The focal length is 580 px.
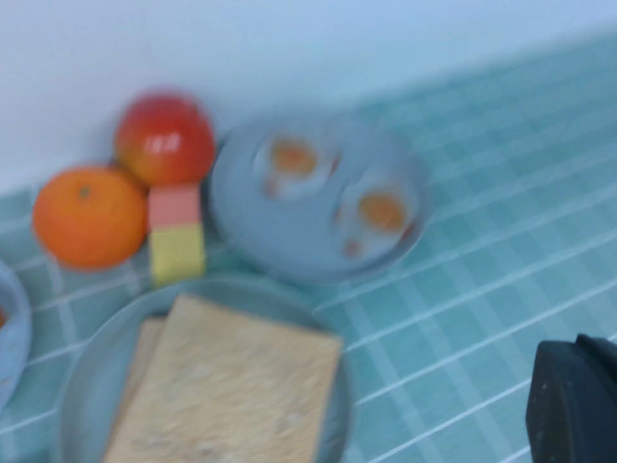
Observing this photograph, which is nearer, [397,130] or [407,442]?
[407,442]

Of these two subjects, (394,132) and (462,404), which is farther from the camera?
(394,132)

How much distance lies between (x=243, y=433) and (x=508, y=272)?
27.5 cm

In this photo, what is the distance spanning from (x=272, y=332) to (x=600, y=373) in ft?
1.044

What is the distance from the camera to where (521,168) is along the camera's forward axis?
1.933 ft

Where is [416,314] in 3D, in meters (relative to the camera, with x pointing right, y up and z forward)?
(0.089, -0.069, 0.472)

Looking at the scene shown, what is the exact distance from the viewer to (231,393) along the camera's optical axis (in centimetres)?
37.7

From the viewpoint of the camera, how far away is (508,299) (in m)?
0.488

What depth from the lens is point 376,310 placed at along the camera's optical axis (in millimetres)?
471

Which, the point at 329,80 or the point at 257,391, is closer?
the point at 257,391

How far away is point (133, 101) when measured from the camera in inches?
19.33

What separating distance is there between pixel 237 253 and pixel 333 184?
0.115 metres

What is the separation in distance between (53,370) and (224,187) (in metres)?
0.202

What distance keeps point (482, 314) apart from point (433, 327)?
1.81 inches

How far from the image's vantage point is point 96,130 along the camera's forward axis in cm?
50.1

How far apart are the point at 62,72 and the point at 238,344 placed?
24.2 centimetres

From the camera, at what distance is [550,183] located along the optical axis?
0.580m

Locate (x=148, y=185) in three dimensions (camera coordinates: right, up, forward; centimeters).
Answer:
(-12.8, 3.7, 47.9)

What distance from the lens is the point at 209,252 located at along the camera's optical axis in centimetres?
49.4

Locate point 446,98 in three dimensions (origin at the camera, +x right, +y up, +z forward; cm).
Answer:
(15.5, 15.1, 64.8)

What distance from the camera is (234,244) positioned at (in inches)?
19.14
